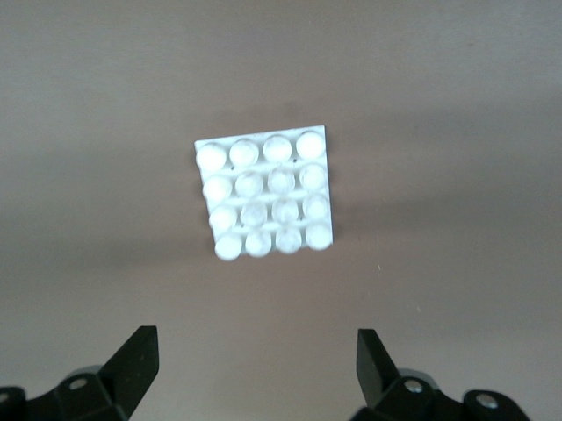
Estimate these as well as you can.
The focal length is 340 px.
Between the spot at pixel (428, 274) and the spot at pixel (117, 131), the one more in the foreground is the spot at pixel (117, 131).
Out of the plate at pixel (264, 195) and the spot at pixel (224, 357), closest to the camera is the plate at pixel (264, 195).
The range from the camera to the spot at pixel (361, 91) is thirty-two centimetres.
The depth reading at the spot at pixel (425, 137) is thirty-four centimetres.
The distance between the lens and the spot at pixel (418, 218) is thirty-seven centimetres.
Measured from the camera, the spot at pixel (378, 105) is thirty-three centimetres away.
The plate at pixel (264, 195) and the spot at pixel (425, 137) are seventeen centimetres apart.
